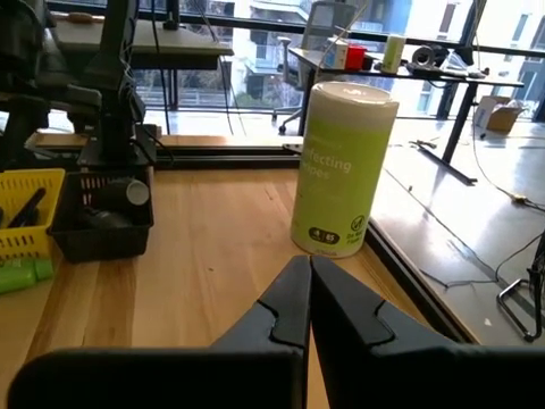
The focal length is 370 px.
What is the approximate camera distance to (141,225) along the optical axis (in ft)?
1.412

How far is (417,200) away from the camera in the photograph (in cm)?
254.9

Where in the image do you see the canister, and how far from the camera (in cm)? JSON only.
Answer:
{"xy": [343, 170], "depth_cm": 43.5}

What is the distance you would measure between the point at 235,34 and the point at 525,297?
2.983 metres

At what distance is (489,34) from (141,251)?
462.7 centimetres

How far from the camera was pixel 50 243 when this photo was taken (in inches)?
16.75

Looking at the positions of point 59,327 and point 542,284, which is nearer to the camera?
point 59,327

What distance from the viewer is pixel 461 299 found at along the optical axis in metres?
1.698

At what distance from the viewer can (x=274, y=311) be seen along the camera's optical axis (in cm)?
6.9

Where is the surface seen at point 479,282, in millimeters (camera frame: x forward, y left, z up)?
(1823, -1045, -392)

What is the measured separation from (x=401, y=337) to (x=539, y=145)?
4.917 metres

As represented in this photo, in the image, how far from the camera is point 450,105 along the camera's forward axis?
4.038 metres

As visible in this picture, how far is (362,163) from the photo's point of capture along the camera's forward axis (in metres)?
0.430

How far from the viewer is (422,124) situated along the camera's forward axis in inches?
157.13

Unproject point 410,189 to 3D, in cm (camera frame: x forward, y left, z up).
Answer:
(270.8, -102.6, 11.4)

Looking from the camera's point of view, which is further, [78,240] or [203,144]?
[203,144]

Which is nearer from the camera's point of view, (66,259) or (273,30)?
(66,259)

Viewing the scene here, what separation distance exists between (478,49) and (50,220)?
14.714 ft
